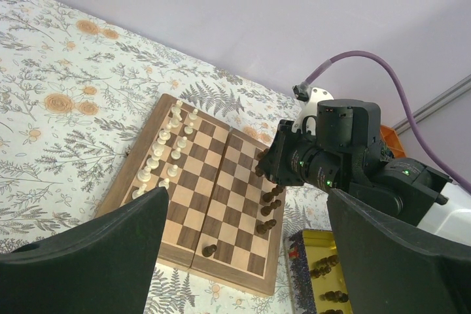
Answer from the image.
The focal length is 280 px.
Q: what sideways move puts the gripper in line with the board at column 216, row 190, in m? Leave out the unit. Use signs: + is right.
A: -0.062
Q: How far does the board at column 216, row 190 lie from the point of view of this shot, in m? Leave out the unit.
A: 0.483
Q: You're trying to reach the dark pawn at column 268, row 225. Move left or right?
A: right
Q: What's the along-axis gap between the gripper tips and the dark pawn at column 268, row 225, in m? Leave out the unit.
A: 0.134
